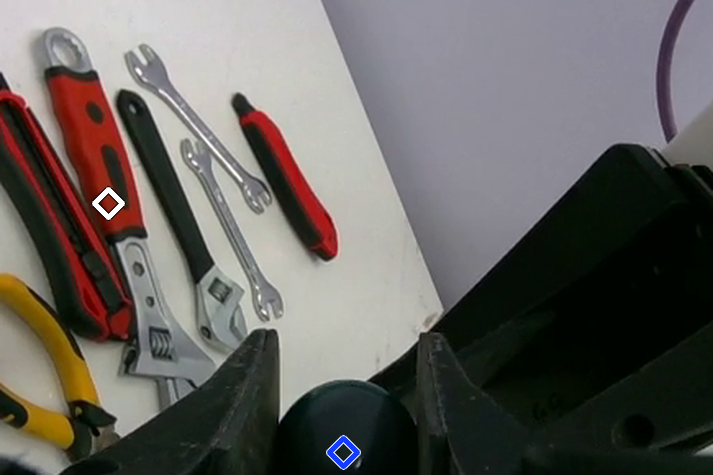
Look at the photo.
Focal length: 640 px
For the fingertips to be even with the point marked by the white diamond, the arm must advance 18 cm.
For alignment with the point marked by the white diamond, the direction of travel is left.
